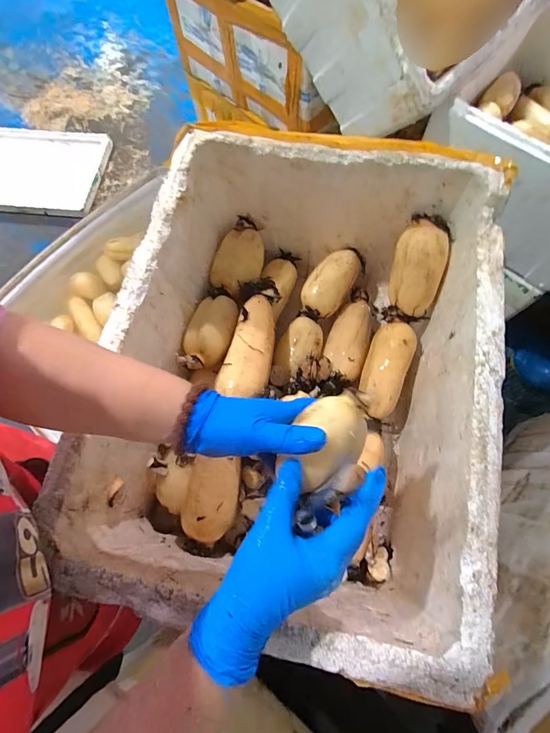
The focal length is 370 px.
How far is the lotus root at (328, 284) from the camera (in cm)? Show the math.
Edges: (352, 248), (309, 316)
Real size ≈ 14.5 cm
Apparent size = √((352 - 309)² + (316 - 248)²) = 80 px
Distance from the camera = focal length × real size / apparent size = 370 × 14.5 / 80 = 67.1 cm
